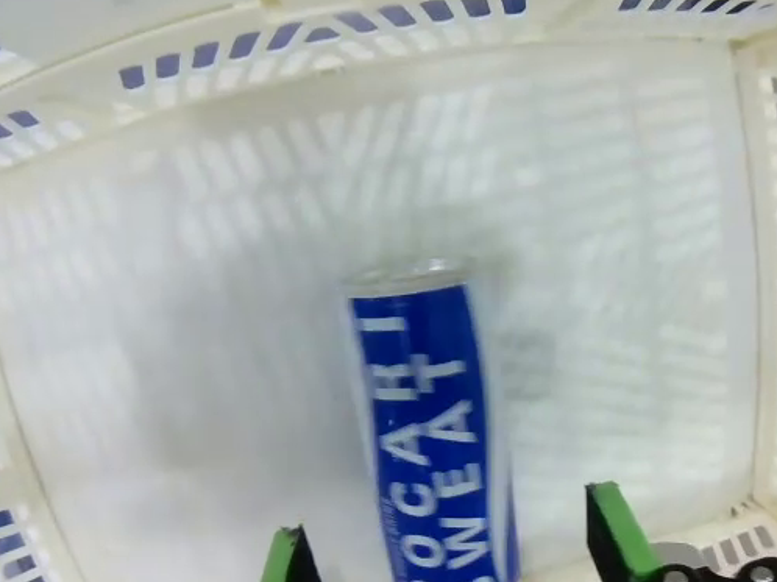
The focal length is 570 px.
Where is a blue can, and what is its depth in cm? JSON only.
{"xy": [440, 457], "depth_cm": 18.4}
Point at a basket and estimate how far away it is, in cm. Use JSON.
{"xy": [670, 147], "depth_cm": 21.9}
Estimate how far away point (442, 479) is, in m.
0.186
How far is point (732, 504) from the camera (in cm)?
26.6
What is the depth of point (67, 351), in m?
0.209
